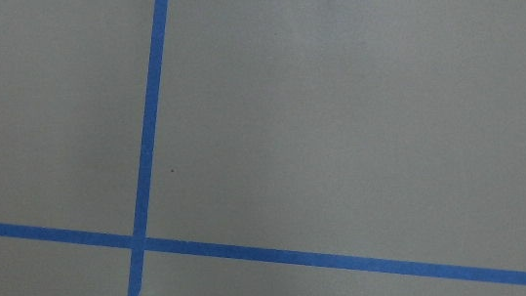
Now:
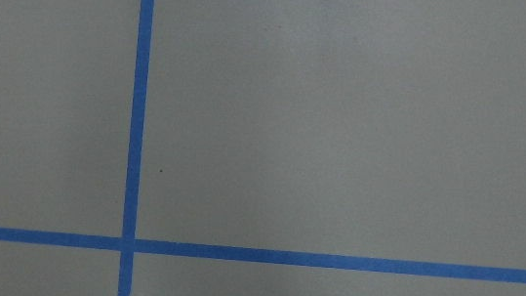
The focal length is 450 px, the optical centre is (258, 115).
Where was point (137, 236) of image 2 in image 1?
[148, 235]
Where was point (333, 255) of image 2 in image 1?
[340, 255]
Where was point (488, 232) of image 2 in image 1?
[493, 234]
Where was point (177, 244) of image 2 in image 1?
[186, 243]
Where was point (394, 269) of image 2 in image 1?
[400, 270]
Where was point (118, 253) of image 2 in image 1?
[129, 251]
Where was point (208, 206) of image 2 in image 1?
[218, 206]
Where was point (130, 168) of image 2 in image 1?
[142, 168]
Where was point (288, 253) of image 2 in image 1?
[296, 253]
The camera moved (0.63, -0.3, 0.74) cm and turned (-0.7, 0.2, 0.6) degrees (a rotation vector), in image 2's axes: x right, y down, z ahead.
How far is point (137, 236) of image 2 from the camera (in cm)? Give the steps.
Match in image 1: (148, 235)
Lens distortion: small
Without the rotation = (148, 235) rotated by (0.7, -0.2, -0.6) degrees = (148, 230)
Disparity in x = 148 - 137 = 11 px
Pixels from centre = 148 - 258 = -110 px
Depth = (focal length * move right - pixels from centre * move ahead) / disparity = (450 * 0.63 - (-110) * 0.74) / 11 = (283.5 - (-81.4)) / 11 = 364.9 / 11 = 33.2 cm
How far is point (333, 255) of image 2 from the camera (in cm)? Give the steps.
Match in image 1: (340, 255)
Lens distortion: small
Without the rotation = (340, 255) rotated by (0.7, -0.2, -0.6) degrees = (340, 248)
Disparity in x = 340 - 333 = 7 px, too small to triangulate
Estimated depth ≈ 33.6 cm
